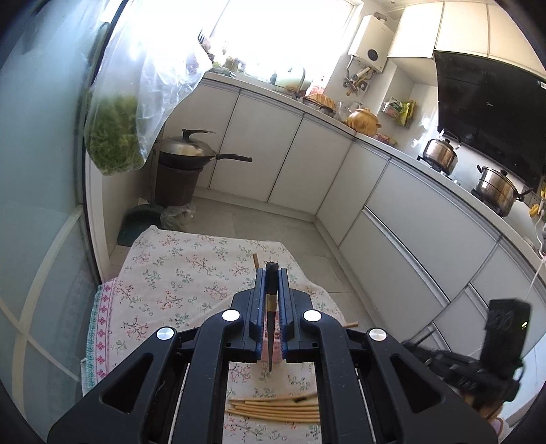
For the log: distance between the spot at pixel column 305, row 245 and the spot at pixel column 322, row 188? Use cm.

43.8 centimetres

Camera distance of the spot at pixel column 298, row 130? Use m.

1.192 metres

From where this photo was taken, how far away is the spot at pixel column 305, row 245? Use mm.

1337 millimetres

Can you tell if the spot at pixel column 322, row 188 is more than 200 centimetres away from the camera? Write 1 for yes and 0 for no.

0

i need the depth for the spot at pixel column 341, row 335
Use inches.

2.6 inches

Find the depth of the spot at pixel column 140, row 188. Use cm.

96.9 centimetres

